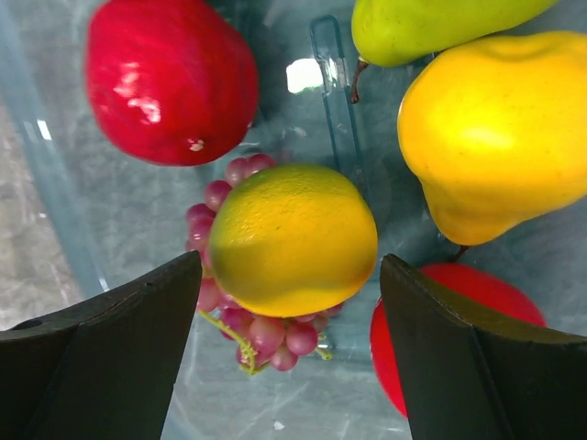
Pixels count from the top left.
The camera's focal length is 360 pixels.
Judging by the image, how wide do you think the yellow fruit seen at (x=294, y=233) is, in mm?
68 millimetres
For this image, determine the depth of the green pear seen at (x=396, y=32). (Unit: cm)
13.6 centimetres
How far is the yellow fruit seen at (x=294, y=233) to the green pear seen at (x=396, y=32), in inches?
3.4 inches
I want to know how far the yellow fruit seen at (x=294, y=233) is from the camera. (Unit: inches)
5.3 inches
